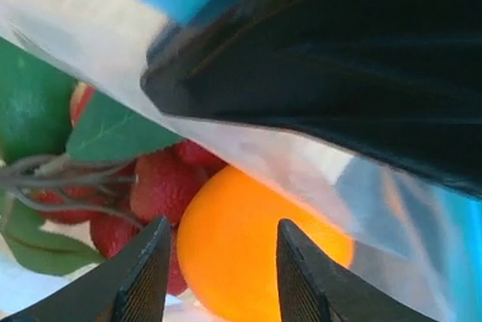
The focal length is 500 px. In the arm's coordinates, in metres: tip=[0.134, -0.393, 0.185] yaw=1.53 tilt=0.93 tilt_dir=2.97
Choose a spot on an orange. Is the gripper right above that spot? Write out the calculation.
Orange: pixel (227, 232)
Spot straight below the gripper: (178, 213)
Error right in the image ≈ 0.007 m
Error up in the image ≈ -0.002 m
Image right, in the arm's axes = (cos(yaw), sin(yaw)) = (cos(1.53), sin(1.53)) = (0.041, 0.999)
Image up, in the arm's axes = (-sin(yaw), cos(yaw)) = (-0.999, 0.041)
Move = error right · image right + error up · image up = 0.007 · (0.041, 0.999) + (-0.002) · (-0.999, 0.041) = (0.002, 0.007) m
Goal = tip + move = (0.134, -0.393) + (0.002, 0.007) = (0.136, -0.386) m
Distance to move = √(0.002² + 0.007²) = 0.007 m
Lined up (within 0.02 m)? 0.007 < 0.02, so yes
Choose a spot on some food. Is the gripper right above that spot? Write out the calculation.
Food: pixel (168, 182)
Spot straight below the gripper: (178, 213)
Error right in the image ≈ -0.013 m
Error up in the image ≈ 0.017 m
Image right, in the arm's axes = (cos(yaw), sin(yaw)) = (cos(1.53), sin(1.53)) = (0.041, 0.999)
Image up, in the arm's axes = (-sin(yaw), cos(yaw)) = (-0.999, 0.041)
Move = error right · image right + error up · image up = -0.013 · (0.041, 0.999) + 0.017 · (-0.999, 0.041) = (-0.018, -0.012) m
Goal = tip + move = (0.134, -0.393) + (-0.018, -0.012) = (0.116, -0.405) m
Distance to move = √((-0.018)² + (-0.012)²) = 0.022 m
Lined up (within 0.02 m)? 0.022 ≥ 0.02, so no
